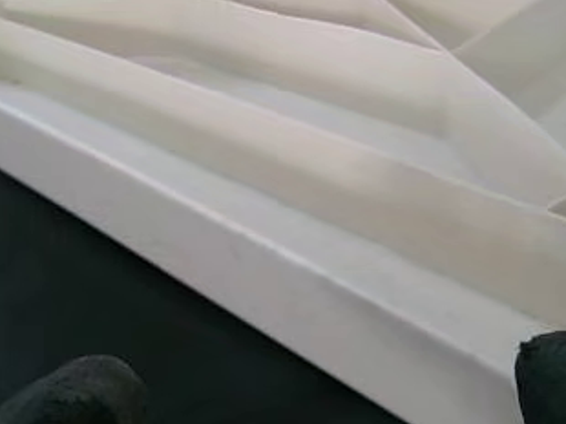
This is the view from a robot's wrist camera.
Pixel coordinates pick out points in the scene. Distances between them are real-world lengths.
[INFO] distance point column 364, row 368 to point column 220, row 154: 96 mm
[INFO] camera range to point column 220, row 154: 232 mm
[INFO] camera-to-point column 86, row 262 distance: 227 mm
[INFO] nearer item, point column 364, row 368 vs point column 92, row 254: point column 364, row 368
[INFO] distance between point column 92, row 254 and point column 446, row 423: 128 mm
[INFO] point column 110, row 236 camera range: 231 mm
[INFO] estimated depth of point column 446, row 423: 144 mm
